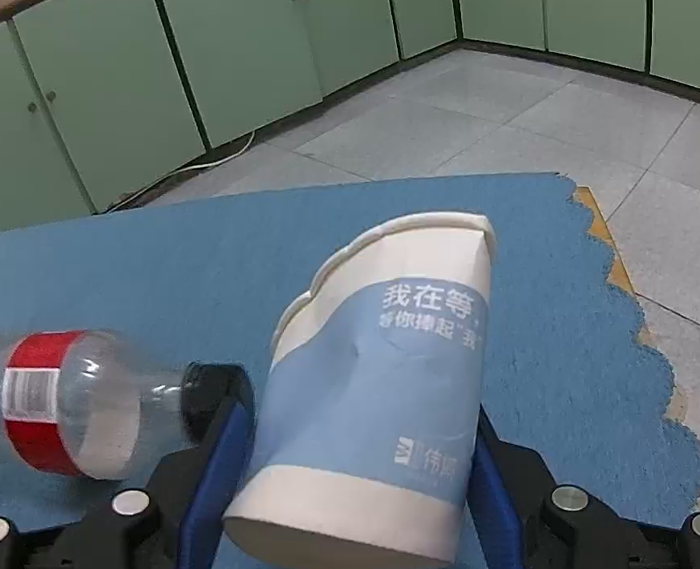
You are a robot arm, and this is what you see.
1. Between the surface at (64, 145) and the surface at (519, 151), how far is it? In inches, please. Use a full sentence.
The surface at (519, 151) and the surface at (64, 145) are 51.8 inches apart.
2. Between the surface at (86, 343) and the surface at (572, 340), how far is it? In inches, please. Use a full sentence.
The surface at (572, 340) and the surface at (86, 343) are 7.4 inches apart.
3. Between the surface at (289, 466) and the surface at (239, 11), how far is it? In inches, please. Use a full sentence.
The surface at (239, 11) and the surface at (289, 466) are 63.9 inches apart.
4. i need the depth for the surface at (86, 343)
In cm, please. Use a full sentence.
The distance between the lens and the surface at (86, 343) is 16.3 centimeters.
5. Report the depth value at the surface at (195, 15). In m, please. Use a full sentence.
The camera sees the surface at (195, 15) at a depth of 1.300 meters.
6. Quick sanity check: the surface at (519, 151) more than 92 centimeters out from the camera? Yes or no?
Yes
